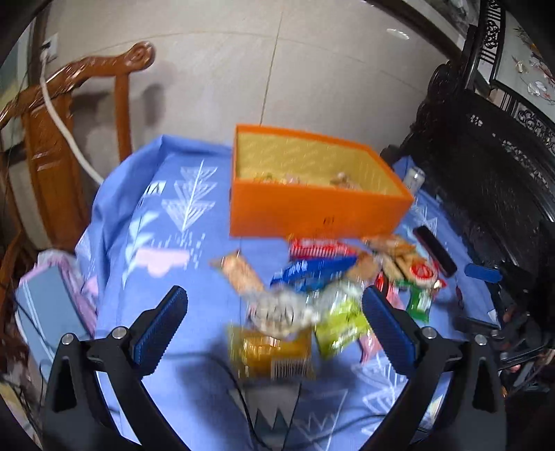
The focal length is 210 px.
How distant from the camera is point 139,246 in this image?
0.301m

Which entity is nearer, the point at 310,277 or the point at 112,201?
the point at 310,277

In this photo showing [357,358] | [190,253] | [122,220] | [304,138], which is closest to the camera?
[357,358]

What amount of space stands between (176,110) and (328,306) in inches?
21.76

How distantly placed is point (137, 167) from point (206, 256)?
0.261 m

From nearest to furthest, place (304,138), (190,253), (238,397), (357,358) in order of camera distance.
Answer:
(238,397) < (357,358) < (190,253) < (304,138)

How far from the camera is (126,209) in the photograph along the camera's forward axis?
0.368 m

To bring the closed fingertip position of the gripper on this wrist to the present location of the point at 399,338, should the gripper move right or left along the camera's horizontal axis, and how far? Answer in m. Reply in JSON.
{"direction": "right", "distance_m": 0.050}

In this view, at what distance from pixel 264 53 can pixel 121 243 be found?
541 millimetres

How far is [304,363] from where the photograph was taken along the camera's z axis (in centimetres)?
20.0

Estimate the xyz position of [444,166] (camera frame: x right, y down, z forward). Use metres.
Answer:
(0.565, -0.206, 0.520)

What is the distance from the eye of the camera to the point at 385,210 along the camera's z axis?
351 mm

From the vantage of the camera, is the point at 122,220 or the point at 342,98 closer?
the point at 122,220

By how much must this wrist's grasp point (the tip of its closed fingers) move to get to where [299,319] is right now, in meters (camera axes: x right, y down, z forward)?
(0.028, 0.067, 0.095)

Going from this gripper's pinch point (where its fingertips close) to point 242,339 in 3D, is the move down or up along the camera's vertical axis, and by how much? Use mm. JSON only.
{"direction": "down", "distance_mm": 87}

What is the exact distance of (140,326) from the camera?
6.8 centimetres

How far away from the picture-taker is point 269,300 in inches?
8.59

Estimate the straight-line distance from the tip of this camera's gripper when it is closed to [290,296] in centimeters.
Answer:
10.1

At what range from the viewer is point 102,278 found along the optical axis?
1.083 feet

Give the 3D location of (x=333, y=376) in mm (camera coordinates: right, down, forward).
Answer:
(77, 194, 224)

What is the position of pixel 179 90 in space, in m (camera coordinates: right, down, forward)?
(-0.234, -0.343, 0.410)

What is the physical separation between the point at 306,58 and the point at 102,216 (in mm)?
587

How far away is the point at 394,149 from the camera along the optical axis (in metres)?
0.559

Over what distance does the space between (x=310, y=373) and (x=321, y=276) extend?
124mm

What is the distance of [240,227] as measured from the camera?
336 millimetres

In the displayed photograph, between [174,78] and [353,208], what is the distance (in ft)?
1.650
